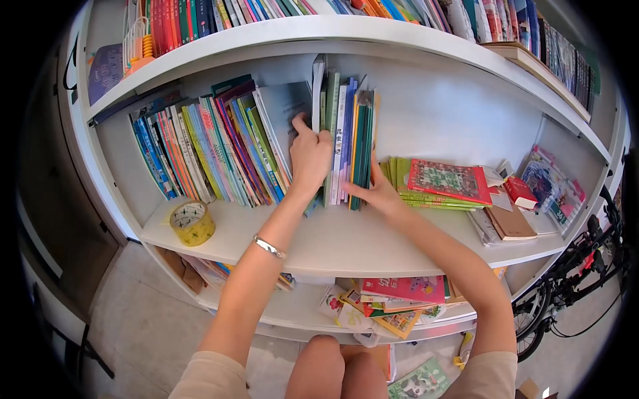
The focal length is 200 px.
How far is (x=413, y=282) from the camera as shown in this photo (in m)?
0.430

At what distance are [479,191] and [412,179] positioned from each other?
0.553ft

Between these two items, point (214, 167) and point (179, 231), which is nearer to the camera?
point (179, 231)

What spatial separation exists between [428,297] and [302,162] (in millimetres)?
407

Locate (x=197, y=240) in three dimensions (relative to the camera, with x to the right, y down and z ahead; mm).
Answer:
(-245, 74, 322)

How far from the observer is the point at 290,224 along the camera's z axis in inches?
11.09

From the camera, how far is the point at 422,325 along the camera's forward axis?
476mm

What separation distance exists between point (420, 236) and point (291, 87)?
0.369 m

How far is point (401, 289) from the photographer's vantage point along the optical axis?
41.7 centimetres

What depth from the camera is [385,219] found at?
356 millimetres

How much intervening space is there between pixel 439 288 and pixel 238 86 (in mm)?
641

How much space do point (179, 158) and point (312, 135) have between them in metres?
0.310

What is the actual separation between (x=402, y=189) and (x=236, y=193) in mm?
351

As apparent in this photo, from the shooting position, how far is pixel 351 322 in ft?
1.623

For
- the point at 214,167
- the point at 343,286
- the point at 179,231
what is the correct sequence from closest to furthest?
the point at 179,231 → the point at 214,167 → the point at 343,286

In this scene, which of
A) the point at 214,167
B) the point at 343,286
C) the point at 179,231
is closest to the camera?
the point at 179,231

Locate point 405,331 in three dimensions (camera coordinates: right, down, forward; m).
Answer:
(0.213, 0.356, 0.446)

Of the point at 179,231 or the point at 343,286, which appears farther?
the point at 343,286

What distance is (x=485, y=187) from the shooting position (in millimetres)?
379

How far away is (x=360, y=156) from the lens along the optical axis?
33.4cm

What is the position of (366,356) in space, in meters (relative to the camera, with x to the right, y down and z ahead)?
(0.155, 0.622, 0.629)

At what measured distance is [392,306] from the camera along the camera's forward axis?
43.0 centimetres
